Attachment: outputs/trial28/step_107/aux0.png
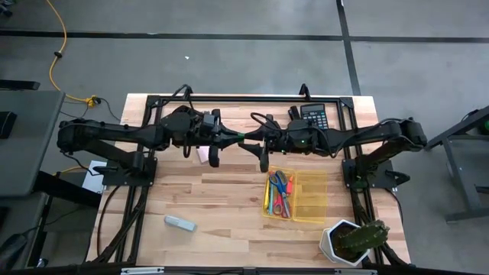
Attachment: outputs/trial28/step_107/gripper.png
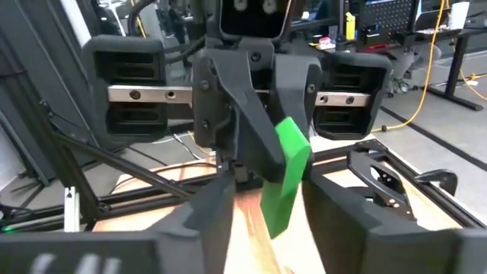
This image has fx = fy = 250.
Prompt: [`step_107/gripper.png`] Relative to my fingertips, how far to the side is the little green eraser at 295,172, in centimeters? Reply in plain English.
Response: Best guess: 0.9 centimetres to the right.

